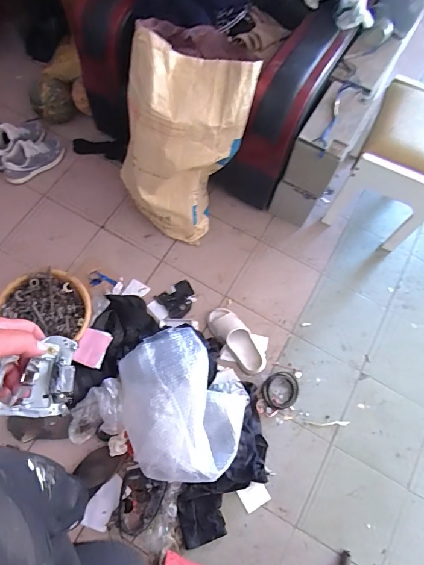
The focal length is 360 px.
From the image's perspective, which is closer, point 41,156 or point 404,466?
point 404,466

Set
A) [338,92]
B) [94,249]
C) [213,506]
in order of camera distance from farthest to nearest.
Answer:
[94,249] → [338,92] → [213,506]

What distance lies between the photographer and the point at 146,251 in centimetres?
152.8

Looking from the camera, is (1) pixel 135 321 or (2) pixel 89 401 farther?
(1) pixel 135 321

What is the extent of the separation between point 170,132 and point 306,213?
0.676 m

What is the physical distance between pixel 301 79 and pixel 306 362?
97.9cm

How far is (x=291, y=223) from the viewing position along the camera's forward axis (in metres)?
1.627

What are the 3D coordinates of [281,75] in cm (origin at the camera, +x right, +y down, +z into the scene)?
(22.1, -65.8, 122.0)

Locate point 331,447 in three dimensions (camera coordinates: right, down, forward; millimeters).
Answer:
(426, 595, 1265)

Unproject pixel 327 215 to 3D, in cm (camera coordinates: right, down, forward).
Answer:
(51.0, -28.8, 163.8)

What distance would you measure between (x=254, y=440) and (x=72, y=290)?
0.844 metres

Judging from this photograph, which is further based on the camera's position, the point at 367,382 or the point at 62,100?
the point at 62,100

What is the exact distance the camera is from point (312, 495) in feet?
3.946

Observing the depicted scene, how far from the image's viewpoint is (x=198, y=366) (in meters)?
1.156

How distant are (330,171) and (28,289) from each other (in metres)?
1.156

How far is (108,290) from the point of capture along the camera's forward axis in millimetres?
1431

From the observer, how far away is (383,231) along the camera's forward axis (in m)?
1.620

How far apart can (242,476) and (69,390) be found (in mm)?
894

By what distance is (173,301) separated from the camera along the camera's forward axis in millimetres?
1440

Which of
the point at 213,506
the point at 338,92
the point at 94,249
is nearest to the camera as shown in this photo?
the point at 213,506

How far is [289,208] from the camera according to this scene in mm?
1555

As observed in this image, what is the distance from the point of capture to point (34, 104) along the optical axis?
1.609m

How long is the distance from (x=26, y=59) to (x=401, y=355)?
2147 mm
